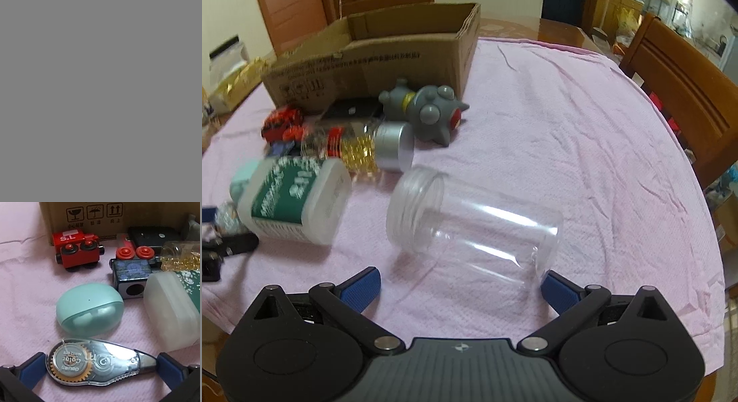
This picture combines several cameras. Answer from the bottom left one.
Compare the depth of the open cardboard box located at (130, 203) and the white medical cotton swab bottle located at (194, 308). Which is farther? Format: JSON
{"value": "open cardboard box"}
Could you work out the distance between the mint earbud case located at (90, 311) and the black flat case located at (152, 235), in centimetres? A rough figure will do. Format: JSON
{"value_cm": 14}
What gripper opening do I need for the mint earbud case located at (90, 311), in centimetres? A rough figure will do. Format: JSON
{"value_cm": 6}
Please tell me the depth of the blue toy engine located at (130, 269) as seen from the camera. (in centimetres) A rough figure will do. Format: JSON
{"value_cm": 18}
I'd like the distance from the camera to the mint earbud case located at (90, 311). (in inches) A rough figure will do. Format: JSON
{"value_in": 6}
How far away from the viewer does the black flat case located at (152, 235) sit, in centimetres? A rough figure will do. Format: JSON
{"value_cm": 22}
